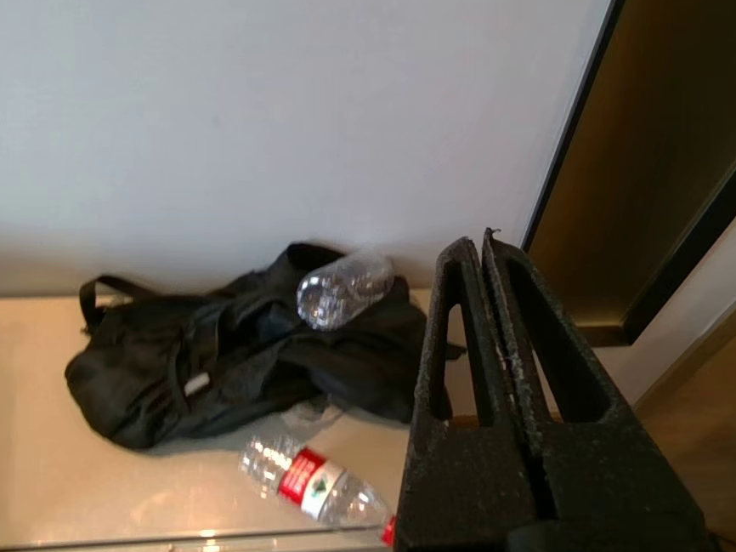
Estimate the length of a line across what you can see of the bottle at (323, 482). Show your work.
True span ≈ 6.3 cm
Opposite edges: (309, 515), (333, 462)
Span in pixels = √((333 − 309)² + (515 − 462)²) = 58 px
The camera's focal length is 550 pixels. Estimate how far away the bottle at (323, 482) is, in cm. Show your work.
Distance = focal length × true span / span in pixels = 550 × 6.3 / 58 = 59.7 cm
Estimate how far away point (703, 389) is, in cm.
170.9
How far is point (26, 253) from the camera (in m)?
0.76
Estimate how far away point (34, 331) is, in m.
0.79
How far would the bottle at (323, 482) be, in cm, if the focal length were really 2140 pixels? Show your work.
Distance = focal length × true span / span in pixels = 2140 × 6.3 / 58 = 232.4 cm
